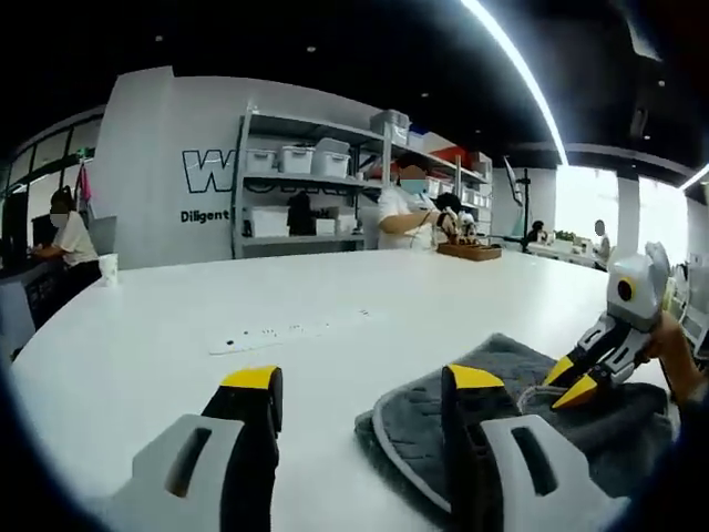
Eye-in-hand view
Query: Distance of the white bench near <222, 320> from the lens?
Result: about 0.33m
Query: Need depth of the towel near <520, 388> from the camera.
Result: about 0.18m
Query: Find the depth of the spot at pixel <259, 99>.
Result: about 1.99m
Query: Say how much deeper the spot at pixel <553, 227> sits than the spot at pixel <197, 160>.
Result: about 2.25m
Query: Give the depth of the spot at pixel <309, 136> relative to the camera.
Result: about 2.29m
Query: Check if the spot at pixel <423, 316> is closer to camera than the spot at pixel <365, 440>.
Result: no
